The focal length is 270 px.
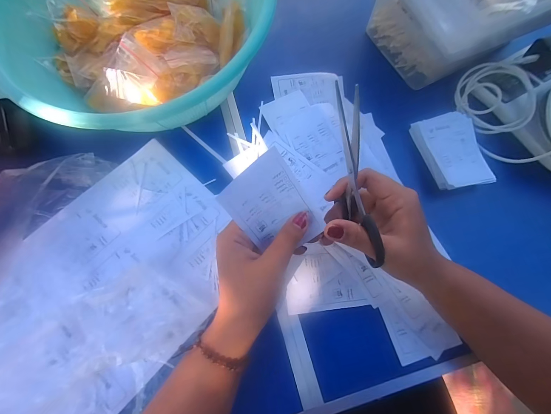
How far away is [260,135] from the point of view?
1.168ft

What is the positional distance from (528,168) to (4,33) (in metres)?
0.65

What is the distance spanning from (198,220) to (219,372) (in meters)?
0.17

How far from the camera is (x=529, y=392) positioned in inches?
9.76

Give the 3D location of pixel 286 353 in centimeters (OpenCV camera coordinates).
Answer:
(1.2, 15.5, 28.3)

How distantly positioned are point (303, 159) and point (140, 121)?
19.6 centimetres

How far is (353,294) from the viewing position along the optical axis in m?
0.31

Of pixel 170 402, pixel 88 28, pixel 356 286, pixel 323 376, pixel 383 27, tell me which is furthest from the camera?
pixel 383 27

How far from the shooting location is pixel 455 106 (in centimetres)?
38.7

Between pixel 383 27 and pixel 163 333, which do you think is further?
pixel 383 27

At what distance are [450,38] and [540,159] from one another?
205 mm

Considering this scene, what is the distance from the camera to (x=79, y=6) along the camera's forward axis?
34.9 centimetres

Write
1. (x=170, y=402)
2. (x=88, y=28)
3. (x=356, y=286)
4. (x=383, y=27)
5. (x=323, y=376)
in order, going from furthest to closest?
(x=383, y=27) > (x=88, y=28) > (x=356, y=286) > (x=323, y=376) > (x=170, y=402)

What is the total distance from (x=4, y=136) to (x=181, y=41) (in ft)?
0.85

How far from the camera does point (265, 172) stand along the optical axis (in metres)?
0.23

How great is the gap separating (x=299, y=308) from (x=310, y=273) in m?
0.04

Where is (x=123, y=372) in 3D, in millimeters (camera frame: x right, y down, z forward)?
(-156, 168, 273)

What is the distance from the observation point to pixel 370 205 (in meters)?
0.27

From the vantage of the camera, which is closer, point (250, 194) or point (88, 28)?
point (250, 194)

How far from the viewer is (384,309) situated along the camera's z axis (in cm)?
30.1

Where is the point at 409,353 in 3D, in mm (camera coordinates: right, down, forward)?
(143, 156, 286)

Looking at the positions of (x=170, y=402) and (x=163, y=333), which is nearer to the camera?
(x=170, y=402)

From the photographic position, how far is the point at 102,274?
30.3 cm
